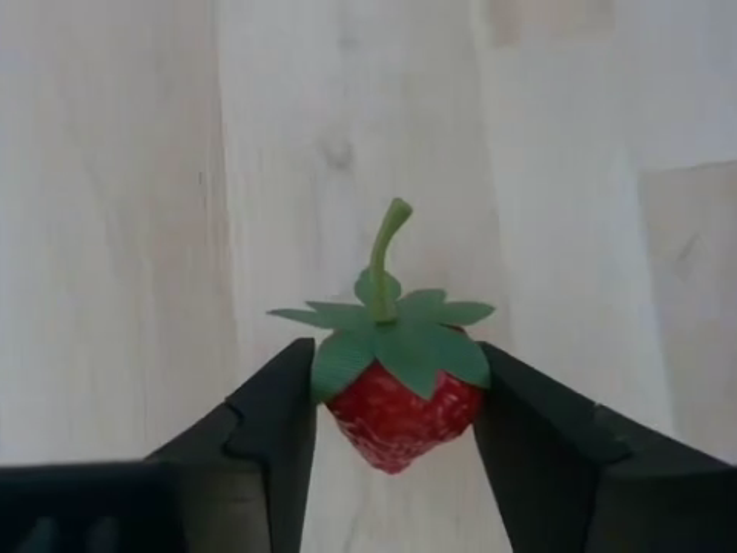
Query: which is deeper the spot at pixel column 145, row 228 or the small red berry
Reply in plain English. It may not be in the frame, in which case answer 'n/a'.
Result: The farther one is the spot at pixel column 145, row 228.
Query: Between the spot at pixel column 92, row 166 and the spot at pixel column 352, row 427, what's the distance? Reply in plain English.
Result: Roughly 0.151 meters.
